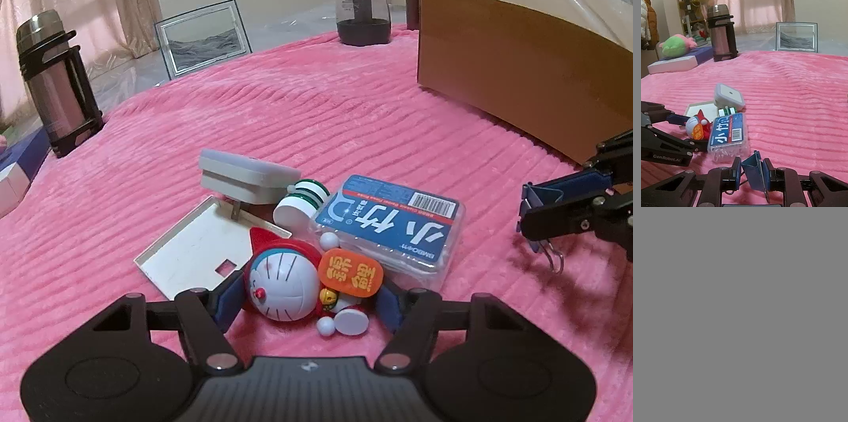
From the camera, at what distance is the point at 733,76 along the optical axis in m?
0.50

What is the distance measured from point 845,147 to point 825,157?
0.04m

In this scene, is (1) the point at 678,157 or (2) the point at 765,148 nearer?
(1) the point at 678,157

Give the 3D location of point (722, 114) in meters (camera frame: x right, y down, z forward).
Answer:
(-0.040, 0.018, 0.276)

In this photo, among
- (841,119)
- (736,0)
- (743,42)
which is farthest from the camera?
(736,0)

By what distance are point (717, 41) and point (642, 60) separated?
121.2cm

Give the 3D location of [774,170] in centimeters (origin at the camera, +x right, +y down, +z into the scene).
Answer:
(2.1, 4.7, 10.1)

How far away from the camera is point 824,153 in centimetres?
18.8

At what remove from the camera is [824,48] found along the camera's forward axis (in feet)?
2.55

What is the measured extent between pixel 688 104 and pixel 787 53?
0.47 metres

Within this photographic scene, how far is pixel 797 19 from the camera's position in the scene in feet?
3.62

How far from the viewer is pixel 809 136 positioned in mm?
221

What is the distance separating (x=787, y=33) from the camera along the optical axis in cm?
72.1

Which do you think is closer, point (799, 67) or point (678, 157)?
point (678, 157)

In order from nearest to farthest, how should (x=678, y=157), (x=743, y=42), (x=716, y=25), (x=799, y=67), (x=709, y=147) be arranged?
(x=678, y=157) < (x=709, y=147) < (x=799, y=67) < (x=716, y=25) < (x=743, y=42)

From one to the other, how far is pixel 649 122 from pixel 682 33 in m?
2.03

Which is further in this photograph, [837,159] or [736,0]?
[736,0]

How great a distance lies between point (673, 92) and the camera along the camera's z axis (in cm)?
48.2

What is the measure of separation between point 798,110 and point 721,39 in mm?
552

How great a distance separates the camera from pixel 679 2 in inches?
64.77

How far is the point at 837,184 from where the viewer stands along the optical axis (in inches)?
2.52

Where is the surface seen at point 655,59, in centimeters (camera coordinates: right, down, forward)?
(-101.7, -54.4, 155.3)

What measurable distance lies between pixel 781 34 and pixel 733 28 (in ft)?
0.81
